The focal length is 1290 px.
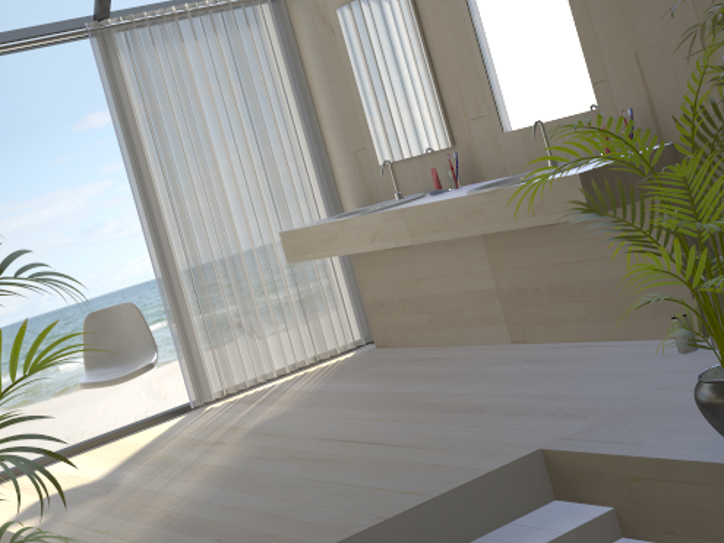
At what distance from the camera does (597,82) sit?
549 centimetres

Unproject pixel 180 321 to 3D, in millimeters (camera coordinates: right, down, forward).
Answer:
(-943, 256, 6731)

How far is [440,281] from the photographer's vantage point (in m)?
6.59

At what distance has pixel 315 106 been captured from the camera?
735 cm

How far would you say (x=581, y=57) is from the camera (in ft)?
18.1

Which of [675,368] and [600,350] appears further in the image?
[600,350]

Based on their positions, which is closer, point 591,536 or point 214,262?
point 591,536

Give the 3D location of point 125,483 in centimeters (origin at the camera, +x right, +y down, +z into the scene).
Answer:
(-100, 89, 549)

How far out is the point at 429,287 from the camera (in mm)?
6690

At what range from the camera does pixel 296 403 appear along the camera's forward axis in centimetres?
627

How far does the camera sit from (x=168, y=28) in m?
6.79

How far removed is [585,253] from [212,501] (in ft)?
6.47

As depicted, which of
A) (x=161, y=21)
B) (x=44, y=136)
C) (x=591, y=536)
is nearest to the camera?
(x=591, y=536)

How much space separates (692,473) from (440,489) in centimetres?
78

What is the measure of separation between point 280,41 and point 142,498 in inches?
118

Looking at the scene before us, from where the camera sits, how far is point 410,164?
6757 millimetres

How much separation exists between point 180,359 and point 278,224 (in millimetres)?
919

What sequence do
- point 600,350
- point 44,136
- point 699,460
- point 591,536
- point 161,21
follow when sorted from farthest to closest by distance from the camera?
point 44,136 > point 161,21 > point 600,350 > point 591,536 > point 699,460

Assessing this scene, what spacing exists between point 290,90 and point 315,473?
3.00 meters

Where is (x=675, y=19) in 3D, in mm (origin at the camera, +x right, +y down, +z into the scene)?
(1220, -982, 5048)

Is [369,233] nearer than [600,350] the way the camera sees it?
No

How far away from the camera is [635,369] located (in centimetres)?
503

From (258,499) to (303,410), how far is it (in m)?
1.44
